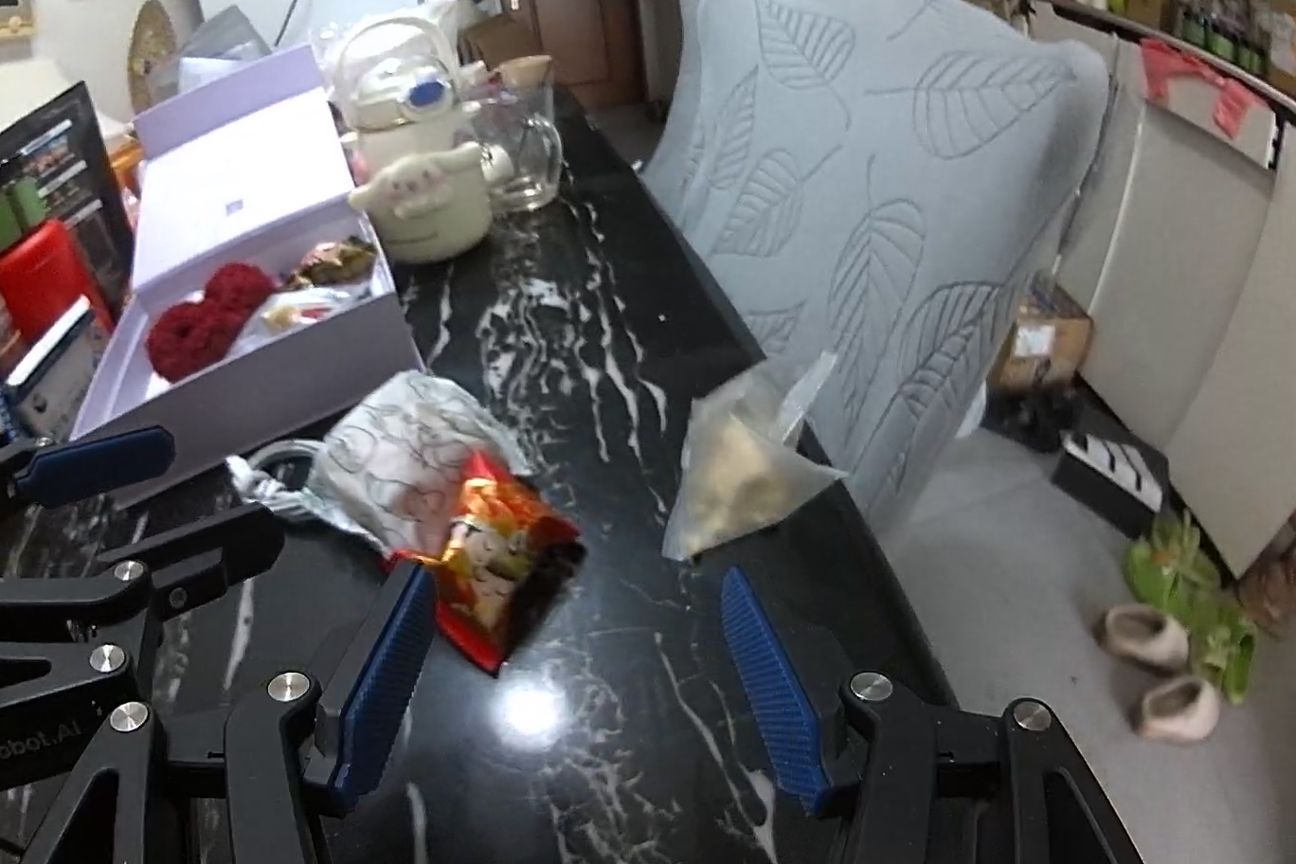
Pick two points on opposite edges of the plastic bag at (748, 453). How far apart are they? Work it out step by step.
Actual size ≈ 5.6 cm
Opposite edges: (721, 386), (777, 522)
Size in the image = √((777 - 721)² + (522 - 386)²) = 147 px
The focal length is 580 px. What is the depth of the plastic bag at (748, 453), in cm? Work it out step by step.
Depth = focal length × actual size / size in the image = 580 × 5.6 / 147 = 22.1 cm
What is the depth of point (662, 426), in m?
0.278
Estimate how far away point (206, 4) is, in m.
0.783
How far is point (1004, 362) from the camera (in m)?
1.121
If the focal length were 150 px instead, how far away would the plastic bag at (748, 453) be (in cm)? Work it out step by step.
Depth = focal length × actual size / size in the image = 150 × 5.6 / 147 = 5.7 cm
